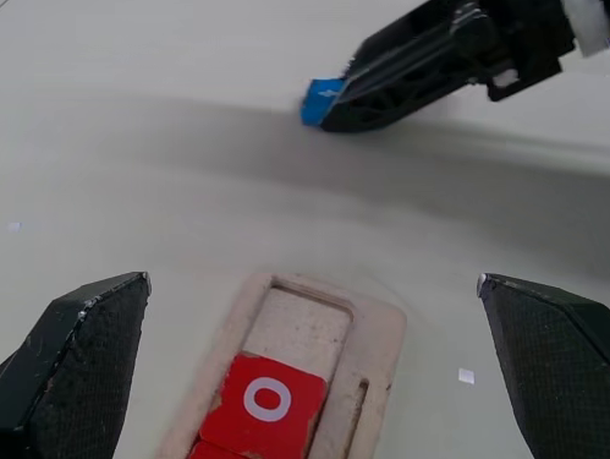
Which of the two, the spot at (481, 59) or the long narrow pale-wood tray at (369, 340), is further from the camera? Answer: the spot at (481, 59)
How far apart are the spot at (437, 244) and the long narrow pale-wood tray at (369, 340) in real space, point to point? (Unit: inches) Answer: 2.2 inches
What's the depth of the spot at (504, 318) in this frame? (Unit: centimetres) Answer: 9.5 centimetres
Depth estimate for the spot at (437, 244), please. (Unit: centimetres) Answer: 20.0 centimetres
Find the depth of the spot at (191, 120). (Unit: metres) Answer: 0.236 metres
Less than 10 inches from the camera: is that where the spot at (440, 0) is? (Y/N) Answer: Y
